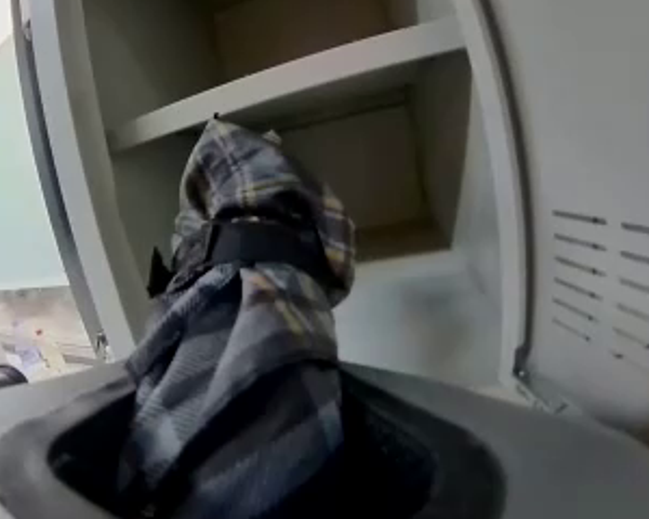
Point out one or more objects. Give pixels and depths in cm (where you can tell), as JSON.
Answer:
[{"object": "umbrella", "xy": [243, 303]}, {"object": "locker shelf", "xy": [297, 87], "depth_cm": 20.7}]

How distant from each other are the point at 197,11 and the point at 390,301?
52.6 centimetres

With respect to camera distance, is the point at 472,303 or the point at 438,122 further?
the point at 438,122

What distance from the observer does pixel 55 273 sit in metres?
1.211

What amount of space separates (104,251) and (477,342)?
10.81 inches

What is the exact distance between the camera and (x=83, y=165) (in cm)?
17.7

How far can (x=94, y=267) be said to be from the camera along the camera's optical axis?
201 millimetres

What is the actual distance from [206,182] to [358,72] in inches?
5.76

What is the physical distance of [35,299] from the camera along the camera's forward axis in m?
1.303

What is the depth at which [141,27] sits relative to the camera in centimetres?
27.0

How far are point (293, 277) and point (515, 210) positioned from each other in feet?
0.393

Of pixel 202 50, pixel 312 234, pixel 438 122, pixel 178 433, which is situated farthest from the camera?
pixel 202 50

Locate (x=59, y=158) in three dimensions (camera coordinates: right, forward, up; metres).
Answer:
(-0.188, 0.176, 0.068)

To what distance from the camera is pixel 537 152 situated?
0.472ft

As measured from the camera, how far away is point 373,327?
0.949 ft

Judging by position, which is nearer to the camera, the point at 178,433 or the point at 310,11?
the point at 178,433

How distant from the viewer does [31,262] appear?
47.97 inches

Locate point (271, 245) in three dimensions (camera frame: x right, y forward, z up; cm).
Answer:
(-1.7, 10.7, 0.4)
